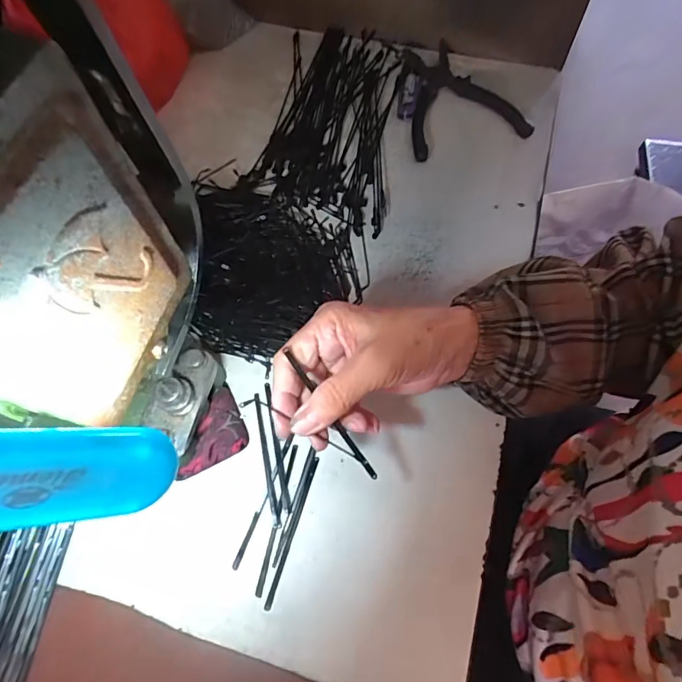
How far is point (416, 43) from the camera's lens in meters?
0.535

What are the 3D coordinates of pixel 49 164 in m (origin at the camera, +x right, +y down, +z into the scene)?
(-0.085, -0.052, 0.134)

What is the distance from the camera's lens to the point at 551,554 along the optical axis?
36.0 cm

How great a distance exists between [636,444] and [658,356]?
7.2 cm

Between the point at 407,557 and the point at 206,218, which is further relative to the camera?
the point at 206,218

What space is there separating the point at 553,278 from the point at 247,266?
24.9 cm

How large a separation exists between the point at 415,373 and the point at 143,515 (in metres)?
0.220

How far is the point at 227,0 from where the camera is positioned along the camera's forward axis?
53.8cm

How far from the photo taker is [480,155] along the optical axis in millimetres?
464

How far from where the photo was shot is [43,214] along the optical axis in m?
0.136

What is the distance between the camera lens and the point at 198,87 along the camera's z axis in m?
0.507

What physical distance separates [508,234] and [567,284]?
0.457ft

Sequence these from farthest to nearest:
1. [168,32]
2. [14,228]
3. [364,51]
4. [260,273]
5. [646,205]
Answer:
[646,205], [364,51], [168,32], [260,273], [14,228]

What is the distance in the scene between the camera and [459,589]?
0.301m

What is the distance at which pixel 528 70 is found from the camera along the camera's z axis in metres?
0.519

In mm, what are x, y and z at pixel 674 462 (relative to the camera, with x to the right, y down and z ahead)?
(183, 66, 247)

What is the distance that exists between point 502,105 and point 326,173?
0.660 ft

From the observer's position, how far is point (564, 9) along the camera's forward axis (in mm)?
632

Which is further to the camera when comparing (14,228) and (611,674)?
(611,674)

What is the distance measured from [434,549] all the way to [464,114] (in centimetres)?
42.7

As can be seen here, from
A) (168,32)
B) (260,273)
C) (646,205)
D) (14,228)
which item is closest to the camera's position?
(14,228)

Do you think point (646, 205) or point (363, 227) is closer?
point (363, 227)

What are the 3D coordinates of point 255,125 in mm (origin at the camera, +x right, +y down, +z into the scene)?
(-94, -237, 497)
